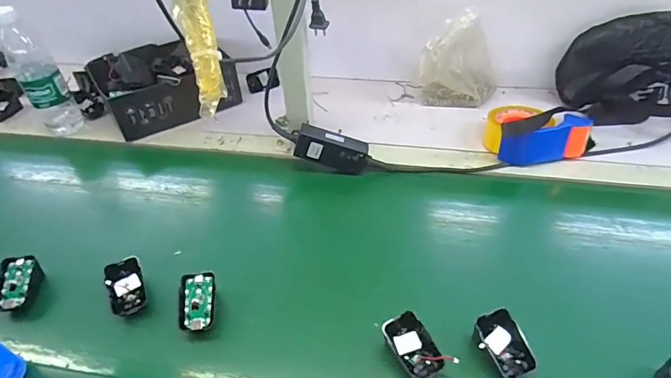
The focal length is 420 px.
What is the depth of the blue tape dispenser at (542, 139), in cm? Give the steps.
Edges: (498, 143), (591, 129)
True size ≈ 15.7 cm
Size in pixels = √((591 − 498)² + (143 − 129)²) = 94 px
Depth = focal length × true size / size in pixels = 420 × 15.7 / 94 = 70.1 cm
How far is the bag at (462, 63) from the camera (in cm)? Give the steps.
Edges: (467, 8), (466, 107)
True size ≈ 18.7 cm
Size in pixels = √((467 − 466)² + (107 − 8)²) = 99 px
Depth = focal length × true size / size in pixels = 420 × 18.7 / 99 = 79.3 cm
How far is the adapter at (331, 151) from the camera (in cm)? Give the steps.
Edges: (296, 139), (367, 162)
True size ≈ 12.1 cm
Size in pixels = √((367 − 296)² + (162 − 139)²) = 75 px
Depth = focal length × true size / size in pixels = 420 × 12.1 / 75 = 67.8 cm
